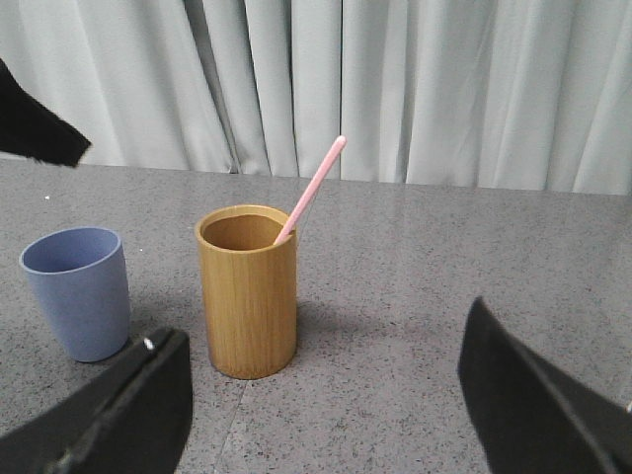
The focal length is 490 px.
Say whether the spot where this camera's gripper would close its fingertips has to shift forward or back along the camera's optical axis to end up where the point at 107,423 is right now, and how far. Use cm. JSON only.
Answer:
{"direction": "back", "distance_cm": 4.0}

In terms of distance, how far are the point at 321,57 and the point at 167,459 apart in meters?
0.69

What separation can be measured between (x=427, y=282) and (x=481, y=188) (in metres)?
0.30

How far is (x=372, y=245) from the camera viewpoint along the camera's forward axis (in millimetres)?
627

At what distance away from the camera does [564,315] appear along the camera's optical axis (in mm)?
501

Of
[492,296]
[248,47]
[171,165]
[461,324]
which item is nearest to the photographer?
[461,324]

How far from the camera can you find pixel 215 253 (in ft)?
1.20

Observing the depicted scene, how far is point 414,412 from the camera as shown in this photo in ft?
1.29

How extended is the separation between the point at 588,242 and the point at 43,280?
618 mm

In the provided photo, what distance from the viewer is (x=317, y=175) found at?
0.35 meters

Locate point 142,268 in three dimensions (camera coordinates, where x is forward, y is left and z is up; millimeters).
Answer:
(581, 202, -51)

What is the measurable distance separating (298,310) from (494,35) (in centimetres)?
48.7

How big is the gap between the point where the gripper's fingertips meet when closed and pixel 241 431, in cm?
29.7

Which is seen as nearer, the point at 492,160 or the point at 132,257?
the point at 132,257

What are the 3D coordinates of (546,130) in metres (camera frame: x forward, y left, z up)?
(0.727, -0.347, 0.140)

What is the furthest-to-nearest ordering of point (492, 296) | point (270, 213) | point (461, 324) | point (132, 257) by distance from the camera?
point (132, 257) > point (492, 296) > point (461, 324) > point (270, 213)

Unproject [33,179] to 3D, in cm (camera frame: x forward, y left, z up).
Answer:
(81.7, 46.6, 7.7)

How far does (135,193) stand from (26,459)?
0.75 m

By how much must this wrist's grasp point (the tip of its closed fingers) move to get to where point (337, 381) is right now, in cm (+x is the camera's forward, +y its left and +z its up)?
(30.6, -1.8, -10.3)

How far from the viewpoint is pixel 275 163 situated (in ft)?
2.70

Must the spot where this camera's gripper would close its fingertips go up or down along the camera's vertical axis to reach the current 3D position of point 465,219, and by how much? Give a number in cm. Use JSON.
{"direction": "up", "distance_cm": 4.0}

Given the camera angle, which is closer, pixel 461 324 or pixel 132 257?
pixel 461 324

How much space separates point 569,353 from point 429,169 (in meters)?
0.40

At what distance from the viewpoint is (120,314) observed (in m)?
0.44

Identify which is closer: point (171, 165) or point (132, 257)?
point (132, 257)

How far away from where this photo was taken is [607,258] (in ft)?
1.96

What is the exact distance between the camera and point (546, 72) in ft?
2.26
